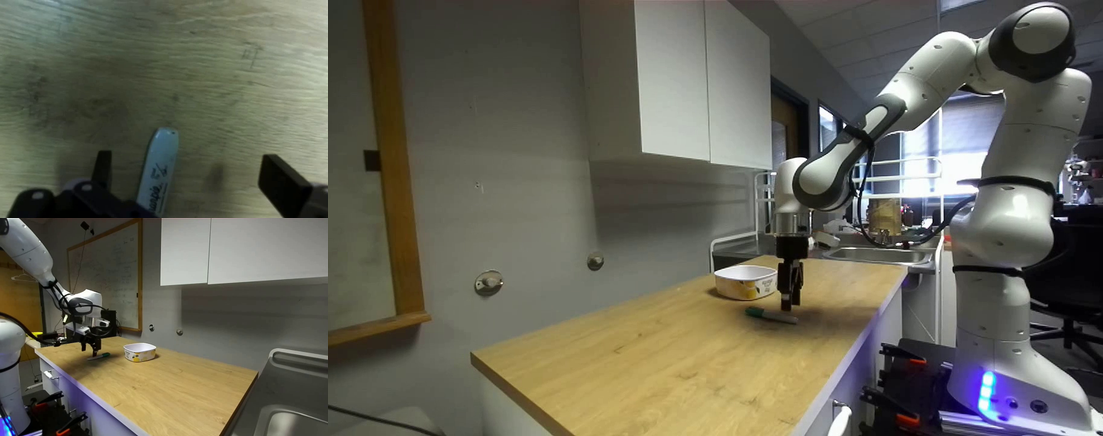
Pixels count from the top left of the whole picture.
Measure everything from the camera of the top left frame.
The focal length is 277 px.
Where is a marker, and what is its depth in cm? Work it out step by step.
Position in the image: (159, 171)
Edge pixels: (143, 167), (172, 174)
Size in pixels = √((172 - 143)² + (174 - 167)²) = 30 px
Physical size ≈ 2.2 cm
Distance from the camera = focal length × physical size / size in pixels = 277 × 2.2 / 30 = 20.3 cm
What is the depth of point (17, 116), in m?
0.173
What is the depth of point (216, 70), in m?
0.185
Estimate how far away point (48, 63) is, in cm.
16.6
